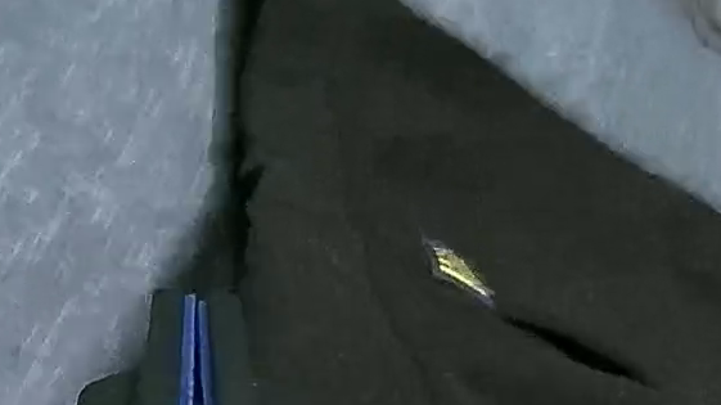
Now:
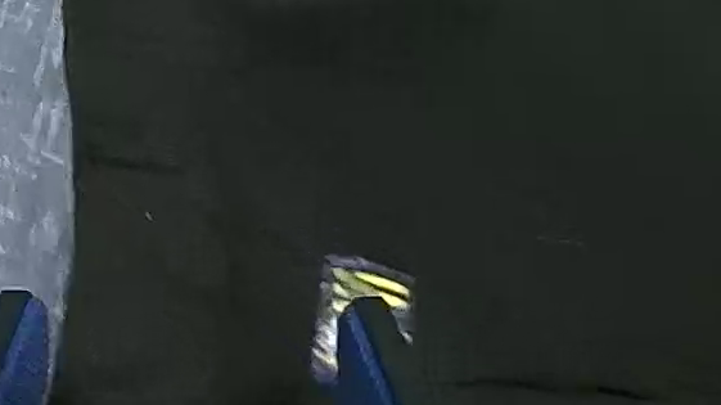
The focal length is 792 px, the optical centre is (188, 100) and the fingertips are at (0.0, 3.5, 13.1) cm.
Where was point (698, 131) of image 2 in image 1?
[596, 308]
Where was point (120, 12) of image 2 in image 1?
[269, 124]
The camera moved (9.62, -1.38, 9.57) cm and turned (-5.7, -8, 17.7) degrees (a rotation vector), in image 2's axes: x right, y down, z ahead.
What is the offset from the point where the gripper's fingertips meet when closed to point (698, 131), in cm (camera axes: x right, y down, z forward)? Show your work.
Same point in image 1: (596, 308)
Lens distortion: too large to triangulate
Estimated depth ≈ 23.5 cm
Right of the camera ≈ 17.8 cm
Down from the camera ≈ 1.1 cm
Offset = (right, down, depth) − fingertips = (17.8, 1.1, 23.5) − (0.0, 3.5, 13.1) = (17.8, -2.4, 10.4) cm
Would the fingertips close on that exact spot? no
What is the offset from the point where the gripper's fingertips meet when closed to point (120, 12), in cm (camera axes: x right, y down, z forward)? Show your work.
Same point in image 1: (269, 124)
Lens distortion: small
With the camera's turn undone = (269, 124) rotated by (5.7, 8, -17.7) degrees = (373, 2)
Disparity in x = 373 − 120 = 253 px
Pixels from centre = 373 − 188 = 185 px
Depth = (focal length × move right − pixels from centre × move ahead) / disparity = (792 × 9.62 − 185 × 9.57) / 253 = (7619.04 − 1770.45) / 253 = 5848.59 / 253 = 23.1 cm
Right of the camera = (x − centre x) × depth / focal length = (120 − 188) × 23.1 / 792 = -2.0 cm
Down from the camera = (y − centre y) × depth / focal length = (12 − 100) × 23.1 / 792 = -2.6 cm
Offset = (right, down, depth) − fingertips = (-2.0, -2.6, 23.1) − (0.0, 3.5, 13.1) = (-2.0, -6.1, 10.0) cm
Would the fingertips close on that exact spot? no
